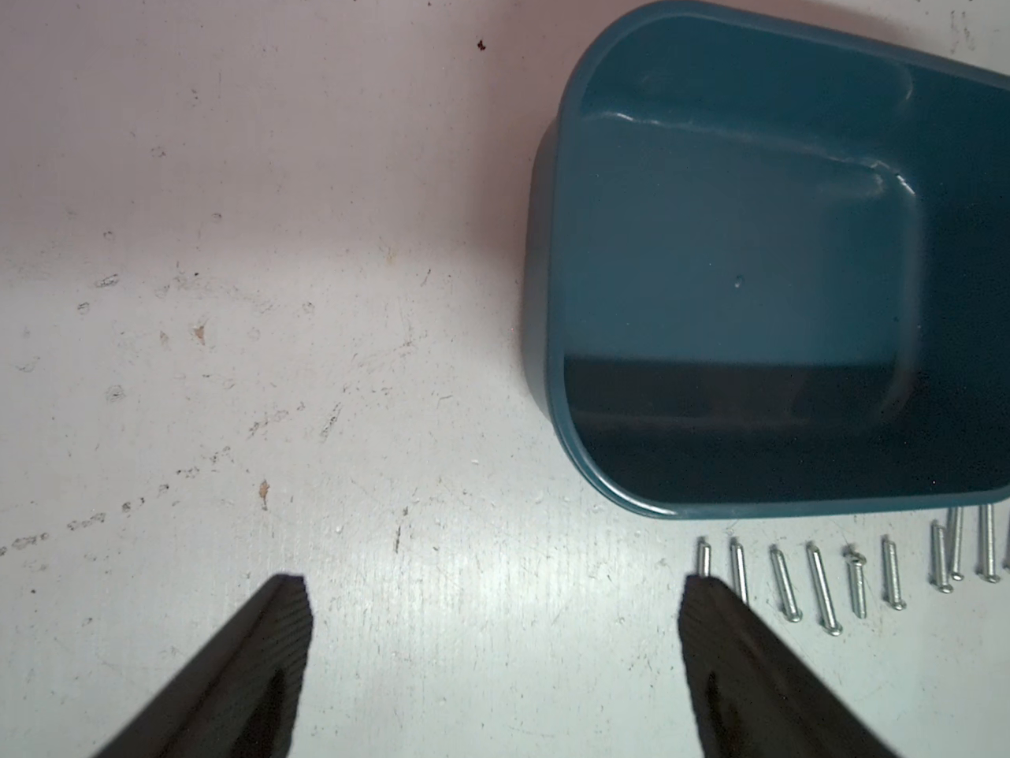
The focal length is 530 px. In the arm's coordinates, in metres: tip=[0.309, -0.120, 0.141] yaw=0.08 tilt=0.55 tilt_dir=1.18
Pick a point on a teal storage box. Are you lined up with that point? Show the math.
Teal storage box: pixel (806, 235)
Spot straight below the gripper: (405, 445)
Error right in the picture ≈ 0.201 m
Error up in the picture ≈ 0.087 m
Picture right, in the arm's axes = (cos(yaw), sin(yaw)) = (cos(0.08), sin(0.08)) = (0.997, 0.080)
Picture up, in the arm's axes = (-sin(yaw), cos(yaw)) = (-0.080, 0.997)
Move = error right * picture right + error up * picture up = 0.201 * (0.997, 0.080) + 0.087 * (-0.080, 0.997) = (0.193, 0.103) m
Goal = tip + move = (0.309, -0.120) + (0.193, 0.103) = (0.502, -0.017) m
Length of the move = sqrt(0.193^2 + 0.103^2) = 0.219 m
Lined up (within 0.02 m)? 0.219 >= 0.02, so no
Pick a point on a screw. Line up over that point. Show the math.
Screw: pixel (816, 560)
Spot straight below the gripper: (405, 445)
Error right in the picture ≈ 0.210 m
Error up in the picture ≈ -0.069 m
Picture right, in the arm's axes = (cos(yaw), sin(yaw)) = (cos(0.08), sin(0.08)) = (0.997, 0.080)
Picture up, in the arm's axes = (-sin(yaw), cos(yaw)) = (-0.080, 0.997)
Move = error right * picture right + error up * picture up = 0.210 * (0.997, 0.080) + (-0.069) * (-0.080, 0.997) = (0.215, -0.052) m
Goal = tip + move = (0.309, -0.120) + (0.215, -0.052) = (0.524, -0.172) m
Length of the move = sqrt(0.215^2 + (-0.052)^2) = 0.221 m
Lined up already (within 0.02 m)? 0.221 >= 0.02, so no
